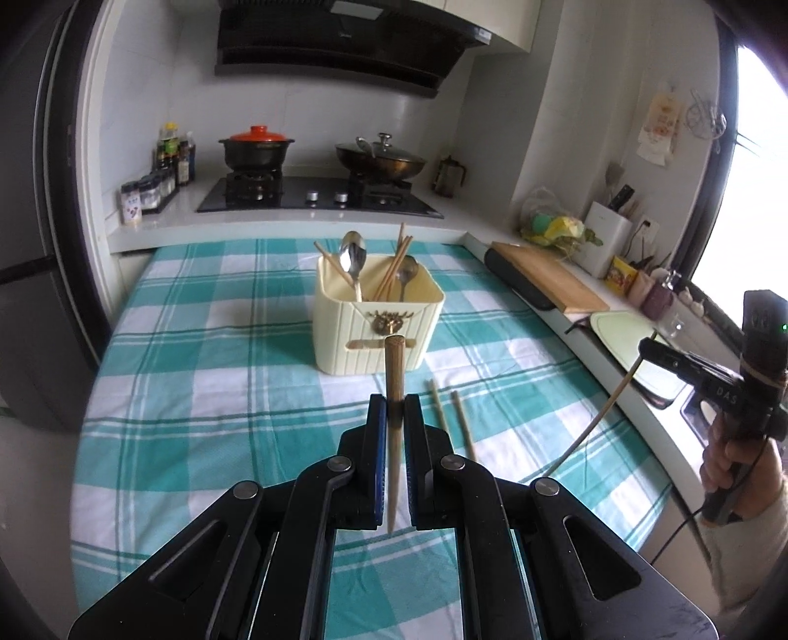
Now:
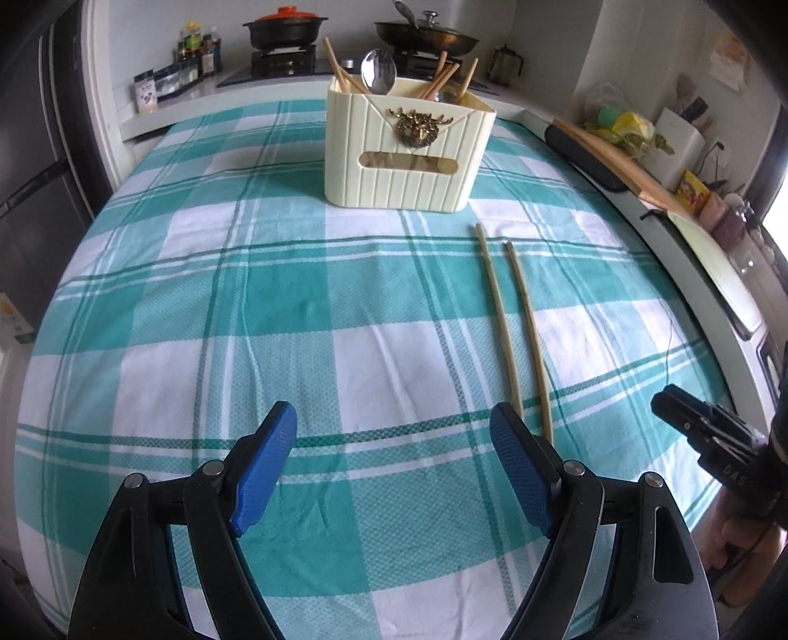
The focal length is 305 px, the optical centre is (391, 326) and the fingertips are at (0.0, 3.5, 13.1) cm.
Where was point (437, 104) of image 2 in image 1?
[402, 303]
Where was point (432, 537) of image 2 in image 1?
[427, 589]
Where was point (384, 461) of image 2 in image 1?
[392, 551]
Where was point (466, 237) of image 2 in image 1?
[423, 392]
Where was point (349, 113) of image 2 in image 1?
[339, 316]
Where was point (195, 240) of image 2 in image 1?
[221, 402]
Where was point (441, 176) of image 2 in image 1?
[404, 349]
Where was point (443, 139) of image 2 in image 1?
[406, 326]
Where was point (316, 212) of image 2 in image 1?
[313, 380]
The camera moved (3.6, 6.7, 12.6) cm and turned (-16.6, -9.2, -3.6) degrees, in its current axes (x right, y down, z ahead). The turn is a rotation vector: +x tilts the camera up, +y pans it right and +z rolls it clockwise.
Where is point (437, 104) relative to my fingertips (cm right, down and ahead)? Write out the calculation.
In image 1: (402, 303)
Lens distortion: too large to triangulate
Depth by eye ~ 21.1 cm
Right of the camera ~ 4.0 cm
Down from the camera ~ -19.3 cm
Offset = (right, down, depth) - fingertips = (4.0, -19.3, 21.1) - (0.0, 3.5, 13.1) = (4.0, -22.8, 8.0) cm
Would closing now pinch that exact spot? no
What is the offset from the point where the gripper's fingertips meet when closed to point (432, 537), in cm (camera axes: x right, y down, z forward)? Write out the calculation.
In image 1: (427, 589)
Lens distortion: too large to triangulate
Depth by eye ~ 14.3 cm
Right of the camera ~ 2.3 cm
Down from the camera ~ 12.2 cm
Offset = (right, down, depth) - fingertips = (2.3, 12.2, 14.3) - (0.0, 3.5, 13.1) = (2.3, 8.7, 1.2) cm
Would closing now pinch that exact spot? no
